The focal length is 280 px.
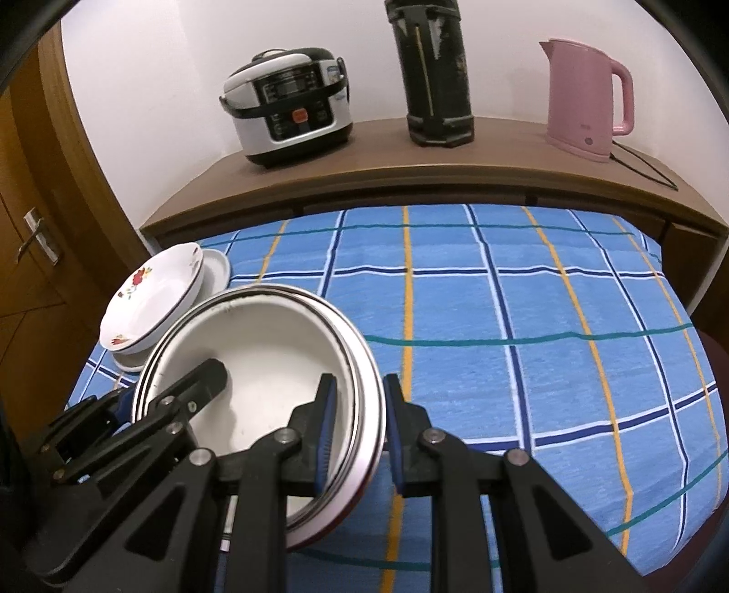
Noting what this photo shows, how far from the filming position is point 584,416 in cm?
13.5

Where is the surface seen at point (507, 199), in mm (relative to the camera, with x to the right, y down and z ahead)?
(211, -157, 326)

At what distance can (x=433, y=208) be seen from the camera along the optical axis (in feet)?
1.05

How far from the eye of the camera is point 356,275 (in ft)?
0.86

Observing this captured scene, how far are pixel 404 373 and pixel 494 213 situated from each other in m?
0.23

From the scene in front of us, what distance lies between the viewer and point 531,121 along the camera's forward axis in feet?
1.62

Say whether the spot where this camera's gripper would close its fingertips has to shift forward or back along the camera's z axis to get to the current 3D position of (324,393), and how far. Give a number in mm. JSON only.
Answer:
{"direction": "back", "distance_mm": 29}

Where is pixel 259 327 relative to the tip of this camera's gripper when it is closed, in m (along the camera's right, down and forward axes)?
(-0.050, -0.029, 0.008)

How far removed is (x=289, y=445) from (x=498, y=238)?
284 millimetres

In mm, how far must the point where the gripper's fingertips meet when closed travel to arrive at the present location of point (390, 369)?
70

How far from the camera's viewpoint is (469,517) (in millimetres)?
46

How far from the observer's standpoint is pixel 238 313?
0.434 ft

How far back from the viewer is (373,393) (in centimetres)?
9.6

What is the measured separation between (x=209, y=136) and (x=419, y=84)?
625mm

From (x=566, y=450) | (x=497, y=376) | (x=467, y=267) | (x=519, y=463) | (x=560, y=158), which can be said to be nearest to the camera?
(x=519, y=463)

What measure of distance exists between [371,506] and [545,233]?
1.033 feet

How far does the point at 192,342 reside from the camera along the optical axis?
0.13 metres

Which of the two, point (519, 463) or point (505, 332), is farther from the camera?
point (505, 332)

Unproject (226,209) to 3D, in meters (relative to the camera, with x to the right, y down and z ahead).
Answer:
(-0.209, -0.167, 0.398)

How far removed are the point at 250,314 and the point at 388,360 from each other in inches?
4.22

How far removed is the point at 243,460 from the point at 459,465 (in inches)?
2.42

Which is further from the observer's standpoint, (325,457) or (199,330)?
(199,330)

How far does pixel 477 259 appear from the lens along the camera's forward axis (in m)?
0.25

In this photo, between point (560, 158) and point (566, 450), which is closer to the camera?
point (566, 450)

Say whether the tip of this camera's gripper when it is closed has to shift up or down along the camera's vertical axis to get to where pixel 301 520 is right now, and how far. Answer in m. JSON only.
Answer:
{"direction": "down", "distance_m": 0.028}

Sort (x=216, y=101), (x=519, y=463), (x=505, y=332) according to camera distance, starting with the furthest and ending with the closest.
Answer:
(x=216, y=101) → (x=505, y=332) → (x=519, y=463)

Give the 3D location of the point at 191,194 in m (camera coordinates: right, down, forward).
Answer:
(-0.348, -0.250, 0.480)
